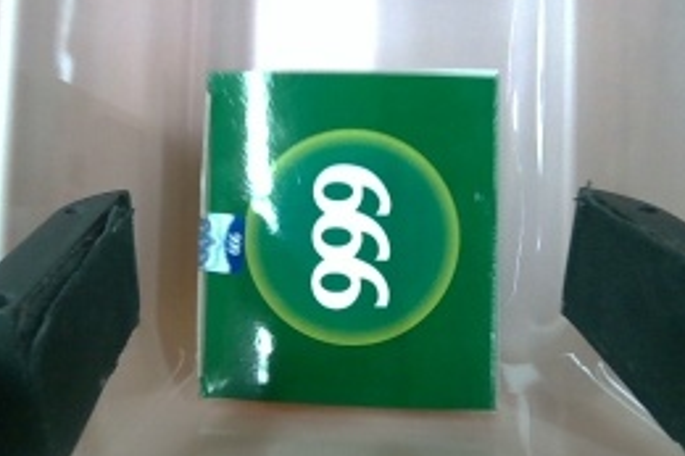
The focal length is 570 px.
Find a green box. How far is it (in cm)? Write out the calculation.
Pixel: (349, 235)
Opposite edges: (349, 75), (349, 404)
Span in pixels = 404 - 75 = 329 px
Actual span ~ 8.8 cm
Depth = focal length * actual span / span in pixels = 570 * 8.8 / 329 = 15.2 cm
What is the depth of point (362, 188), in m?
0.153
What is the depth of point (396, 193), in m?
0.152
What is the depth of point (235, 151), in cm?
15.7
